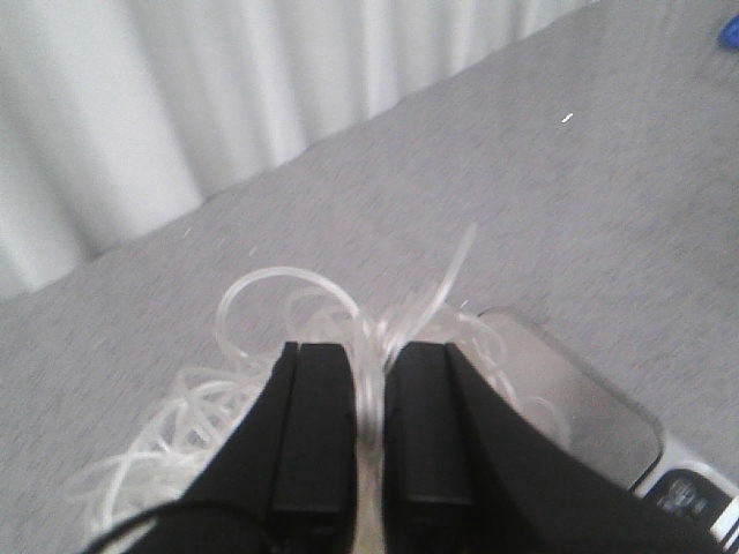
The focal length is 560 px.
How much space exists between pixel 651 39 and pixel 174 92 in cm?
61.6

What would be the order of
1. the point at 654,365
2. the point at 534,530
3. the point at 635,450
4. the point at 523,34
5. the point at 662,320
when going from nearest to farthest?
the point at 534,530 < the point at 635,450 < the point at 654,365 < the point at 662,320 < the point at 523,34

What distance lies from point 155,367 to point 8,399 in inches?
4.53

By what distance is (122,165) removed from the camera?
0.525 m

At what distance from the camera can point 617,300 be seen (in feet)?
1.501

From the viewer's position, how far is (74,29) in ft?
1.444

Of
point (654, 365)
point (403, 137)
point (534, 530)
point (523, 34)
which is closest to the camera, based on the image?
point (534, 530)

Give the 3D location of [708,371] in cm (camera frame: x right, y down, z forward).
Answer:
(24.0, 8.5, 40.5)

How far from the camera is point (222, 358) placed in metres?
0.457

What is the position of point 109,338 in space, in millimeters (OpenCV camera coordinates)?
(-222, 74, 484)

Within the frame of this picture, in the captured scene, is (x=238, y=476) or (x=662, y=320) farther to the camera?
(x=662, y=320)

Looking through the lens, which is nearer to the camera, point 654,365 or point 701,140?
point 654,365

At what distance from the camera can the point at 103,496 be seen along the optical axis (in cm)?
38.5

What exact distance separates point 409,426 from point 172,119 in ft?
1.691

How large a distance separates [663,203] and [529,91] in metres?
0.239

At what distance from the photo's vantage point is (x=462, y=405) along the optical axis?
91 mm

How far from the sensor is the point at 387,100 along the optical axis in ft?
2.263

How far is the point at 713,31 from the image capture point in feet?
2.479

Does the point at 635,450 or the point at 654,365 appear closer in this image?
the point at 635,450

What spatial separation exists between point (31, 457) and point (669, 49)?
819 mm

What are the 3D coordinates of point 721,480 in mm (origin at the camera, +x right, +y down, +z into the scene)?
(214, 140, 348)

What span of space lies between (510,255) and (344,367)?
42.1cm

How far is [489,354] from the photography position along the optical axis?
417 mm
